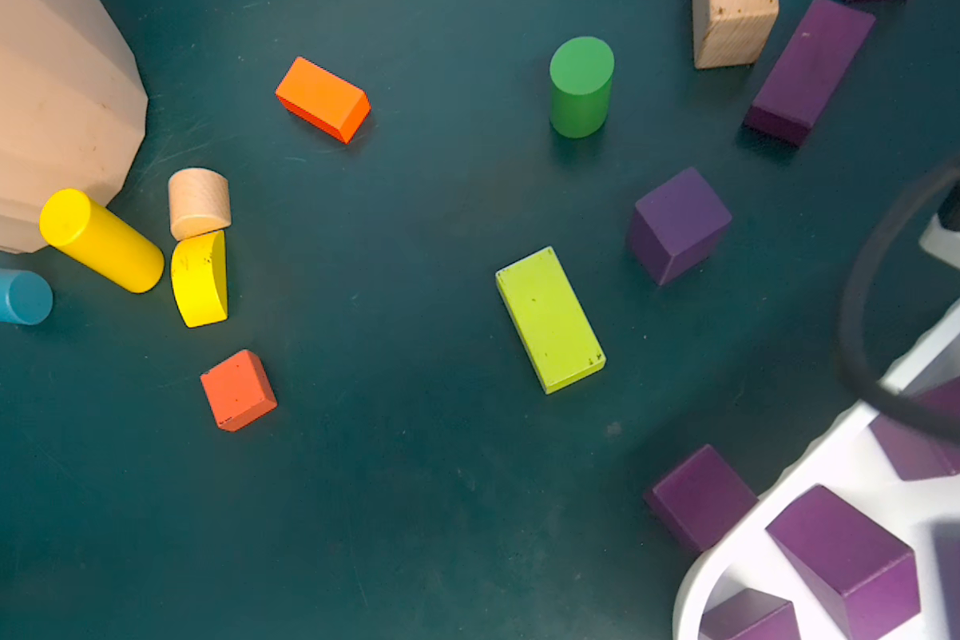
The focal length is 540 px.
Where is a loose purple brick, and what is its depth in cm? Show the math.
Pixel: (700, 499)
Edges: (668, 528), (735, 471)
Size in pixels = sqrt((735 - 668)^2 + (528 - 471)^2) = 88 px
Actual size: about 3.4 cm
Distance from the camera = focal length * actual size / size in pixels = 540 * 3.4 / 88 = 20.9 cm
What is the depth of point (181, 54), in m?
0.343
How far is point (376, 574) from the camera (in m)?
0.262
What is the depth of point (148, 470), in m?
0.296
